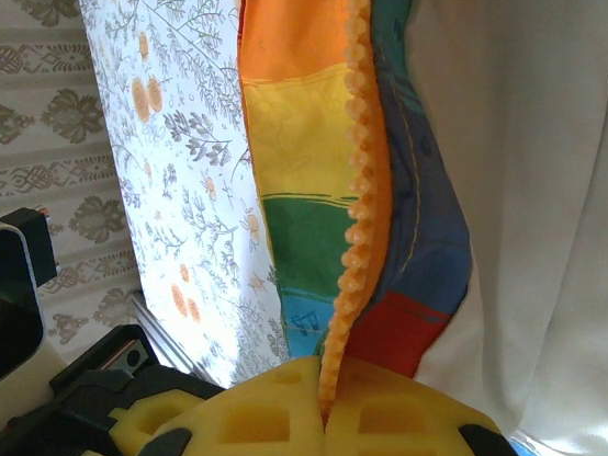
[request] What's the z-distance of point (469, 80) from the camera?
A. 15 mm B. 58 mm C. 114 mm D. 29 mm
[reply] C
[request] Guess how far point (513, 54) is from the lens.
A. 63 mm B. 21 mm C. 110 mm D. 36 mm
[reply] C
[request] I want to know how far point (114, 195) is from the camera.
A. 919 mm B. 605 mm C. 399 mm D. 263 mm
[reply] B
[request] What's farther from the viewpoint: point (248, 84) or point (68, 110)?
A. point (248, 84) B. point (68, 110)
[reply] B
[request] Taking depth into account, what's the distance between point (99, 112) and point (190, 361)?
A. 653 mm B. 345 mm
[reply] B
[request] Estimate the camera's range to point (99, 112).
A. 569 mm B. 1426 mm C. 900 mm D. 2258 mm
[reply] A
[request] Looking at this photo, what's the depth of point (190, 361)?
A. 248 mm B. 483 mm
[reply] B
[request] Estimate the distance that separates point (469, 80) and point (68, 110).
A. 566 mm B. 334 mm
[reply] A
